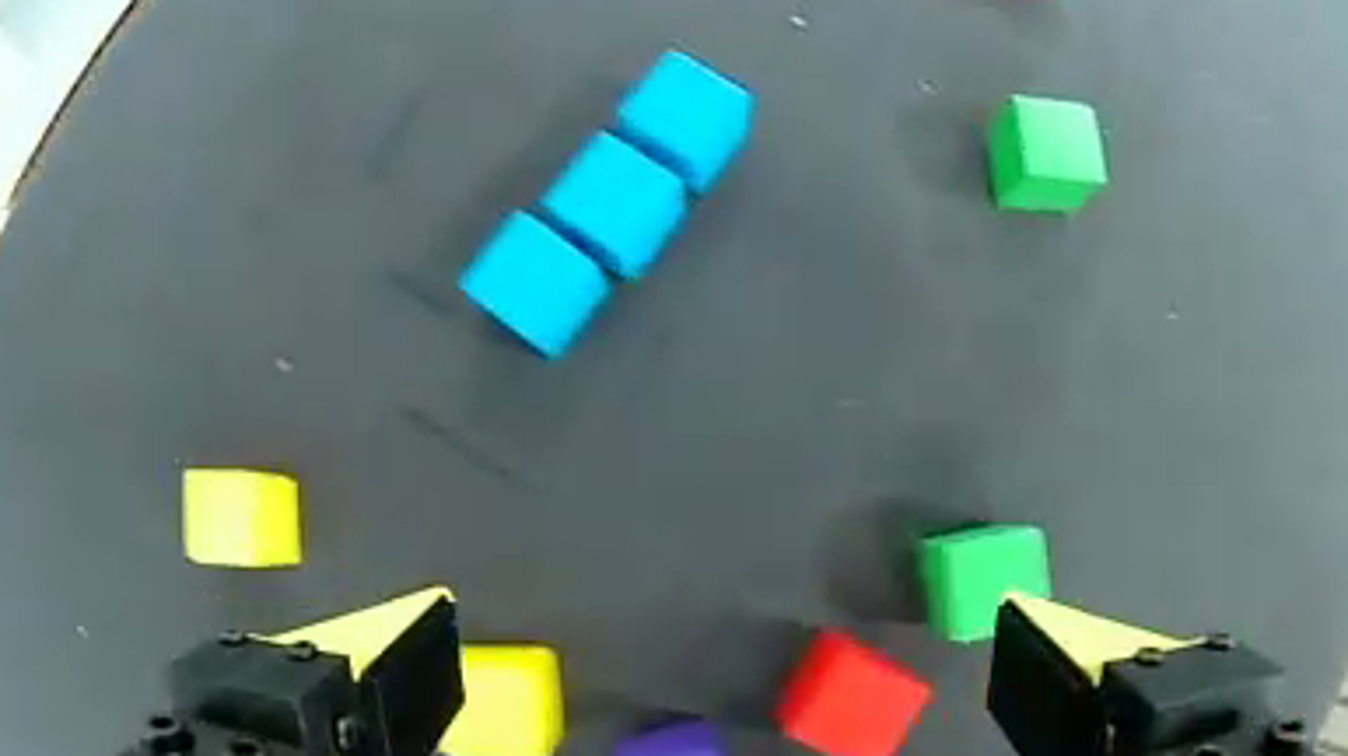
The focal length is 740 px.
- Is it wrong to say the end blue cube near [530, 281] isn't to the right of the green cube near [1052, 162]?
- No.
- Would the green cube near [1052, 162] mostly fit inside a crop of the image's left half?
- No.
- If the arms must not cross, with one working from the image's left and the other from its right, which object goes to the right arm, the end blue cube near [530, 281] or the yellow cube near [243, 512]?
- The end blue cube.
